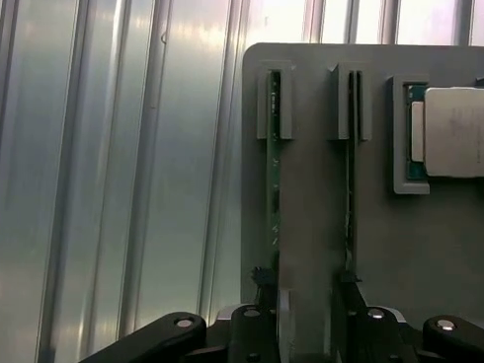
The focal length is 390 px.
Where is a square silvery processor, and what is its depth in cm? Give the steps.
Pixel: (461, 116)
Edge pixels: (463, 88), (463, 177)
Apparent size = 177 - 88 = 89 px
True size: about 4.2 cm
Depth = focal length * true size / apparent size = 390 * 4.2 / 89 = 18.4 cm
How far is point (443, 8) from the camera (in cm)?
20.6
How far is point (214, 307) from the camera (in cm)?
19.7
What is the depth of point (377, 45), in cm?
20.0
